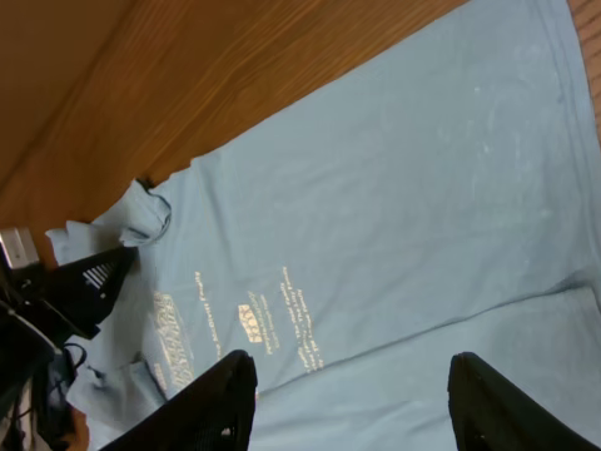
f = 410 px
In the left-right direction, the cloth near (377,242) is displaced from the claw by 0.8 inches to the right.
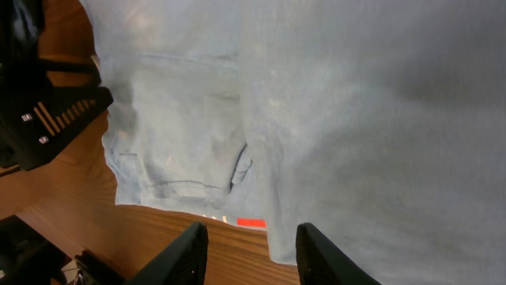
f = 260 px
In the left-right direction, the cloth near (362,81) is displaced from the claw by 2.7 inches to the right.
